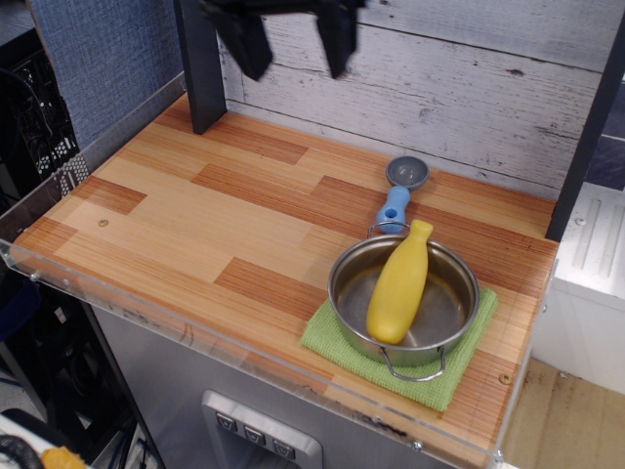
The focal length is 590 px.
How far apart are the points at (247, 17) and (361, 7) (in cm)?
7.0
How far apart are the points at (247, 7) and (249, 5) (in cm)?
0.2
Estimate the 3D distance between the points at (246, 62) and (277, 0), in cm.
4.5
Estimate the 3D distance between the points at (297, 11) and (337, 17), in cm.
2.8
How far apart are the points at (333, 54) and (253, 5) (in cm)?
5.3
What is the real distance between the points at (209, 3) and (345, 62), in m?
0.084
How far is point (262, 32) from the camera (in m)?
0.367
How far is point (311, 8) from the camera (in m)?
0.322
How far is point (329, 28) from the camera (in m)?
0.317
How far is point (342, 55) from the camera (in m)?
0.330
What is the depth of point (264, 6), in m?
0.332
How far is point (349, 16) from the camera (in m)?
0.321
